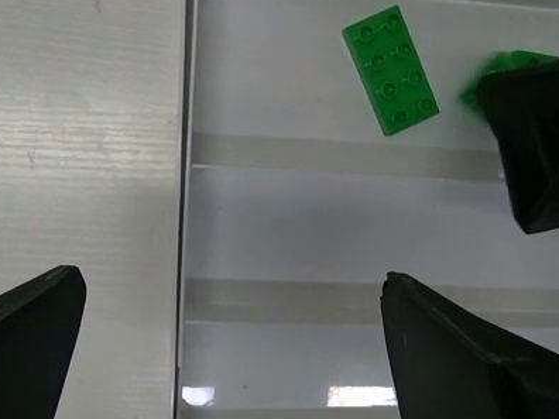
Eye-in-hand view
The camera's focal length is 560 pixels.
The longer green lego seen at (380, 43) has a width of 1.3 inches.
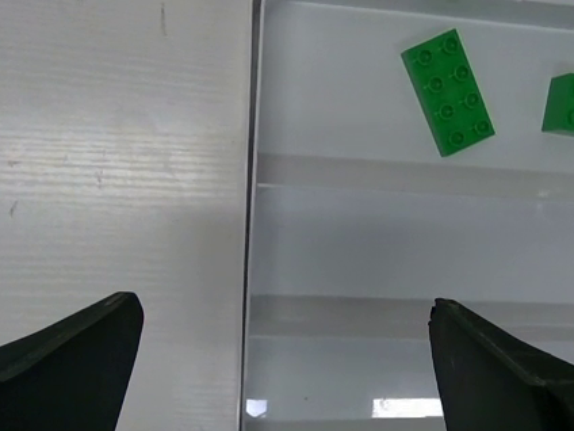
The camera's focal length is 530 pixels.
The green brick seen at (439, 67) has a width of 1.3 inches.
